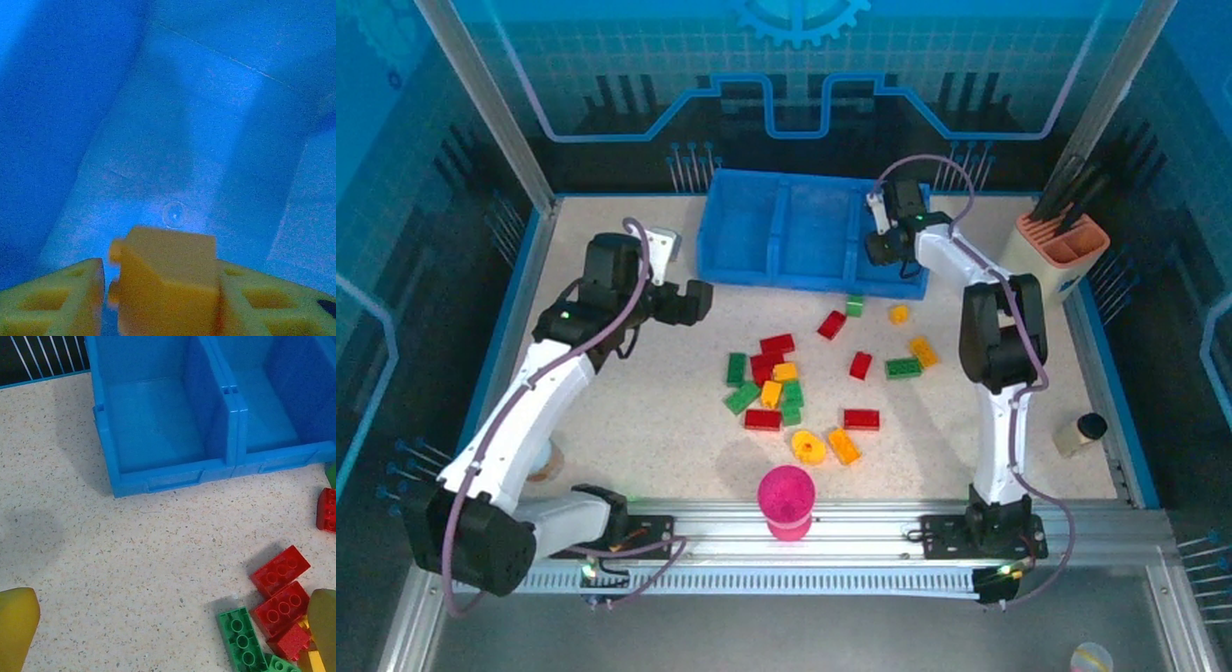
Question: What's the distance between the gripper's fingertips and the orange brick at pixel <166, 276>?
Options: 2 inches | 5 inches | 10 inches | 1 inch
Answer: 1 inch

